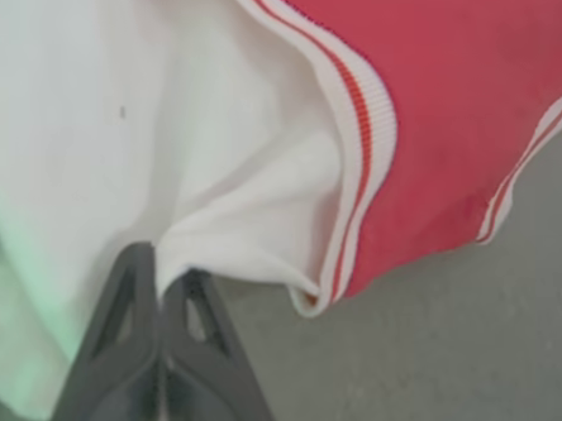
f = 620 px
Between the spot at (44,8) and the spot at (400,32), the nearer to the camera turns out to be the spot at (44,8).
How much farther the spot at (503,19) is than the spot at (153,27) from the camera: 0.099 metres.
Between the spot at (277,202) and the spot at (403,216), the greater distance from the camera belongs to the spot at (403,216).
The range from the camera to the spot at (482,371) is 0.211 metres.
